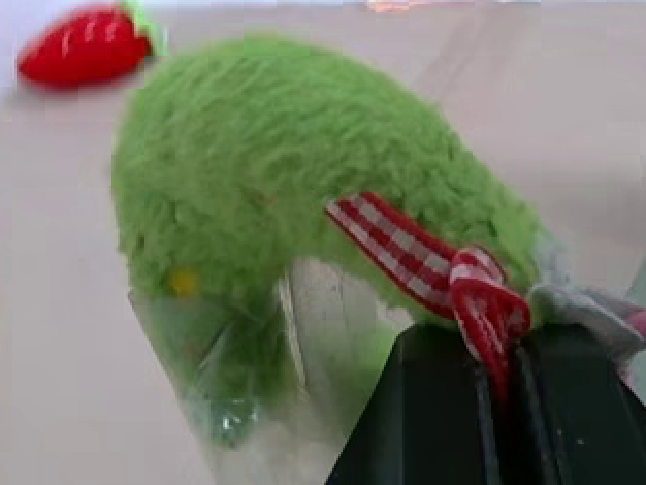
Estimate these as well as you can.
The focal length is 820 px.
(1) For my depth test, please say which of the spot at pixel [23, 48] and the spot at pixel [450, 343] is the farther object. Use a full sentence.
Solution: Of the spot at pixel [23, 48] and the spot at pixel [450, 343], the more remote from the camera is the spot at pixel [23, 48].
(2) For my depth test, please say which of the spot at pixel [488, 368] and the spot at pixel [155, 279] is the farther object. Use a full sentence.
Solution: Of the spot at pixel [488, 368] and the spot at pixel [155, 279], the more remote from the camera is the spot at pixel [155, 279].
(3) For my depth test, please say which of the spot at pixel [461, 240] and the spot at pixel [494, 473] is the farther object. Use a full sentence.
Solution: Of the spot at pixel [461, 240] and the spot at pixel [494, 473], the more remote from the camera is the spot at pixel [461, 240].
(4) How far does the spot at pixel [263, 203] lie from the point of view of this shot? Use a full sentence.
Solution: The distance between the lens and the spot at pixel [263, 203] is 9.0 centimetres.
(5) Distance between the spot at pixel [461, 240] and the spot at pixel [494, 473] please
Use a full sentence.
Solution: A string stretched from the spot at pixel [461, 240] to the spot at pixel [494, 473] would measure 3.1 centimetres.
